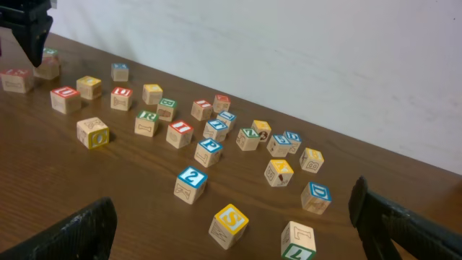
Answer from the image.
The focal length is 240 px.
Considering only the image's vertical axis, the way the cube at [92, 128] lies from the butterfly block at [316, 199] is up.
The side of the image the butterfly block at [316, 199] must move toward to reach the cube at [92, 128] is the left.
